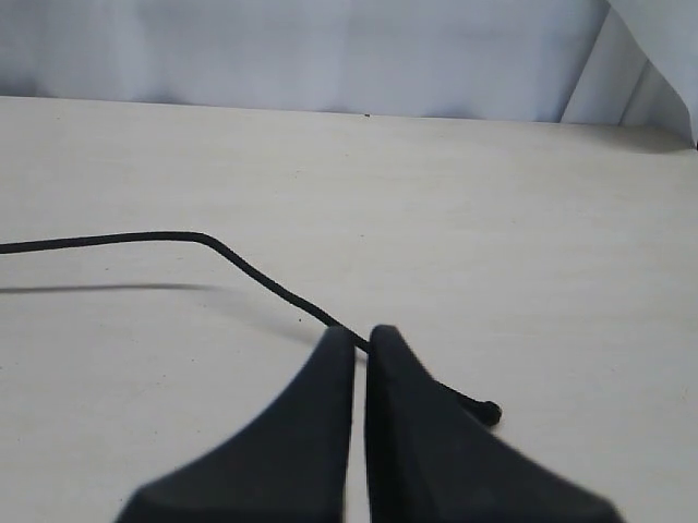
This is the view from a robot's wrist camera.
1. I'd like to know the distance between the surface at (624, 467) and the small knob @ (491, 412). Answer in inches. Round it.
Around 3 inches.
2. Estimate the camera's range to the surface at (568, 141). Answer in inches. Round it.
Around 28 inches.
3. The surface at (157, 256): less than 20 inches from camera?
Yep.
4. What's the spatial distance between the surface at (295, 106) and the surface at (157, 256)? Answer in inches. Round it.
Around 13 inches.
5. Which is nearer to us in this shot, the surface at (173, 92) or the surface at (624, 467)?
The surface at (624, 467).
6. Find the depth of the small knob @ (491, 412). Answer in inches. Round it.
Around 13 inches.
